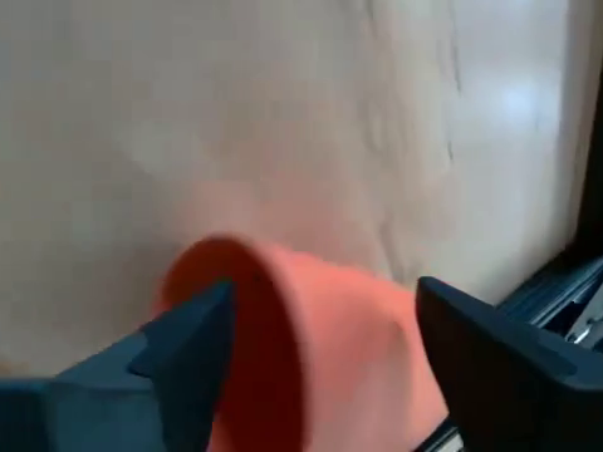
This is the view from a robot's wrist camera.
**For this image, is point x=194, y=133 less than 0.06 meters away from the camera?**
no

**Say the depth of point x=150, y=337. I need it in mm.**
About 70 millimeters.

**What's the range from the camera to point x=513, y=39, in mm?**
Around 156 millimeters.

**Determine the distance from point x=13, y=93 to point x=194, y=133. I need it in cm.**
It's about 4.2 centimeters.

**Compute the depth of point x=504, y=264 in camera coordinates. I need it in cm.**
Approximately 24.0 centimeters.

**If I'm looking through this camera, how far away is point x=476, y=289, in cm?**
Around 23.7 centimeters.

